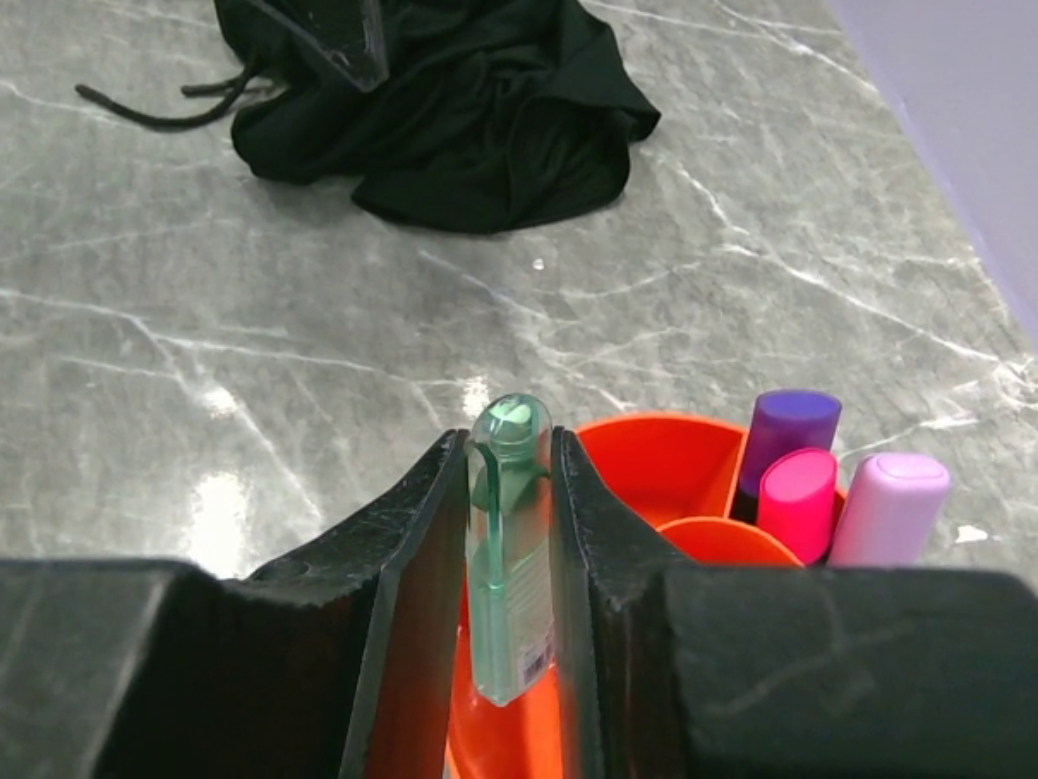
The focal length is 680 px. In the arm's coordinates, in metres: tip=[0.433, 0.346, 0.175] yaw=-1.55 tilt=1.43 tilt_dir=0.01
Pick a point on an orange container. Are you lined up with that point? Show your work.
Orange container: at (668, 465)
Spot straight below the gripper: (506, 447)
Gap right in the picture ≈ 0.066 m
Gap up in the picture ≈ 0.038 m (as if seen from straight overhead; perspective puts the point's pixel below the landing spot)
Picture right, in the arm's axes = (cos(yaw), sin(yaw)) = (cos(-1.55), sin(-1.55)) = (0.021, -1.000)
Picture up, in the arm's axes = (-sin(yaw), cos(yaw)) = (1.000, 0.021)
Move = gap right × picture right + gap up × picture up = 0.066 × (0.021, -1.000) + 0.038 × (1.000, 0.021) = (0.039, -0.065) m
New position = tip + move = (0.433, 0.346) + (0.039, -0.065) = (0.472, 0.281) m
Length of the move = √(0.039² + (-0.065)²) = 0.076 m
Lined up (within 0.02 m)? 0.076 ≥ 0.02, so no
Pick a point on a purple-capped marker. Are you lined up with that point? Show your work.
Purple-capped marker: at (898, 495)
Spot straight below the gripper: (506, 447)
Gap right in the picture ≈ 0.108 m
Gap up in the picture ≈ 0.003 m
Picture right, in the arm's axes = (cos(yaw), sin(yaw)) = (cos(-1.55), sin(-1.55)) = (0.021, -1.000)
Picture up, in the arm's axes = (-sin(yaw), cos(yaw)) = (1.000, 0.021)
Move = gap right × picture right + gap up × picture up = 0.108 × (0.021, -1.000) + 0.003 × (1.000, 0.021) = (0.005, -0.108) m
New position = tip + move = (0.433, 0.346) + (0.005, -0.108) = (0.438, 0.238) m
Length of the move = √(0.005² + (-0.108)²) = 0.108 m
Lined up (within 0.02 m)? 0.108 ≥ 0.02, so no
